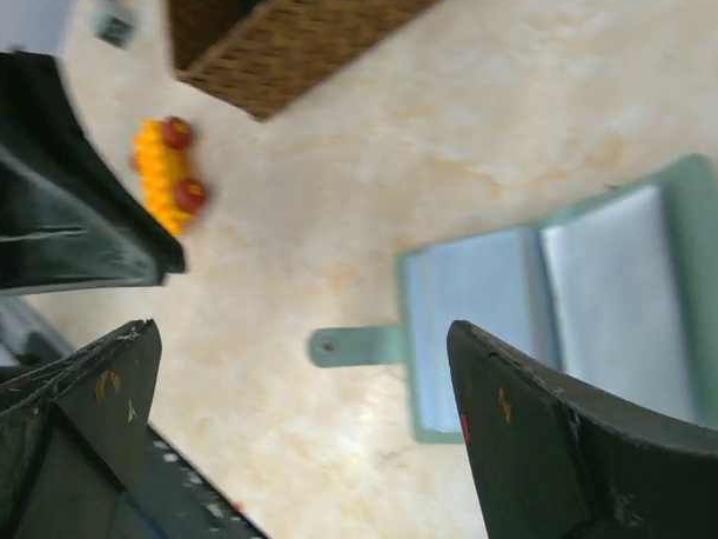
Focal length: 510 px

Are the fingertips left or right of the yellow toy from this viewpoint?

right

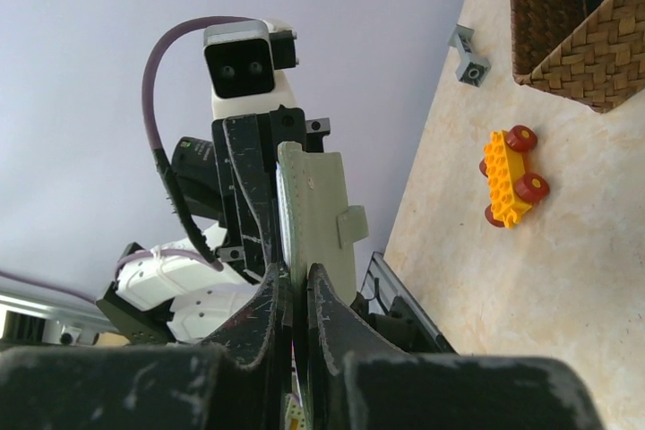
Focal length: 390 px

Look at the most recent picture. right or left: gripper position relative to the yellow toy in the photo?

left

